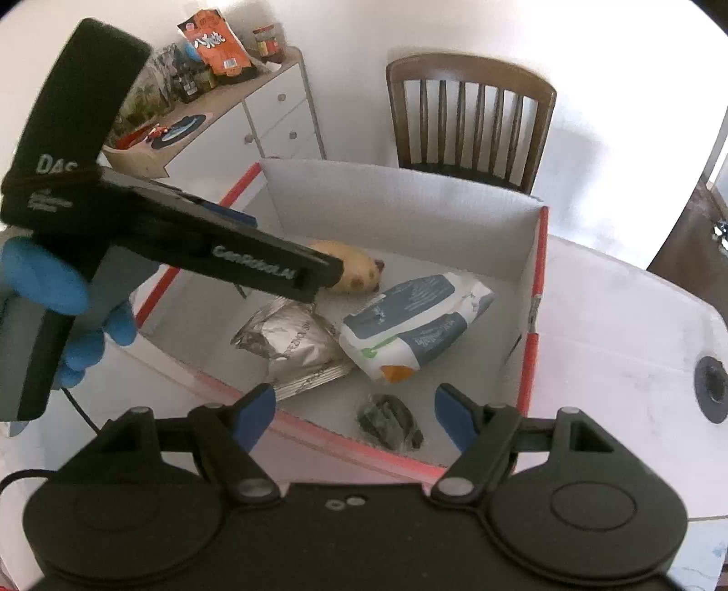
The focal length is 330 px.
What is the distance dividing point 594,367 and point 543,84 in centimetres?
73.0

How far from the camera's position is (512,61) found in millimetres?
634

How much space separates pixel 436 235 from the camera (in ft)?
1.022

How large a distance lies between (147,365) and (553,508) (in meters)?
0.400

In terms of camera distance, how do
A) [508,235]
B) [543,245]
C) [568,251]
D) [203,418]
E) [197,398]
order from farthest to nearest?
[568,251] > [197,398] > [508,235] > [543,245] > [203,418]

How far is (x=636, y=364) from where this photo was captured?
0.830 feet

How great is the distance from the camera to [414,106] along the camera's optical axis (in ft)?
2.771

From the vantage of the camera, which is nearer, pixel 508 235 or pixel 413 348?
pixel 413 348

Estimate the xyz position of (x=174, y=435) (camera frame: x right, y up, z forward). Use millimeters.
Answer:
(-49, -34, 78)

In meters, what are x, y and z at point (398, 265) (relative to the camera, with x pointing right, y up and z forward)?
(0.044, 0.047, 0.351)

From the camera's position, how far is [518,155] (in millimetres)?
820

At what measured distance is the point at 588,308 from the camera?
0.295m

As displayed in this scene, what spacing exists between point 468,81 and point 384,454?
0.922m

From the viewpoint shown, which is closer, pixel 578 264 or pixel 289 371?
pixel 289 371

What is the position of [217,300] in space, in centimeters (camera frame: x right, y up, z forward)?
(-13.8, 1.0, 31.6)

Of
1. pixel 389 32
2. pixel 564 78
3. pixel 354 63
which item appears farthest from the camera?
pixel 354 63

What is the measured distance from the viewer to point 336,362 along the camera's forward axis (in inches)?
11.41

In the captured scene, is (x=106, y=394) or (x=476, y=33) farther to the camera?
(x=476, y=33)

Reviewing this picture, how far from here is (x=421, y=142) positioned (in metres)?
0.934

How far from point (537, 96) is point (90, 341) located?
37.24 inches

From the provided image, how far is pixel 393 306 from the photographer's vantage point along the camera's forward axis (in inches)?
10.85

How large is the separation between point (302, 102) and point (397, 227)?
86.0 centimetres

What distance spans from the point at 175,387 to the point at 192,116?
0.684 meters
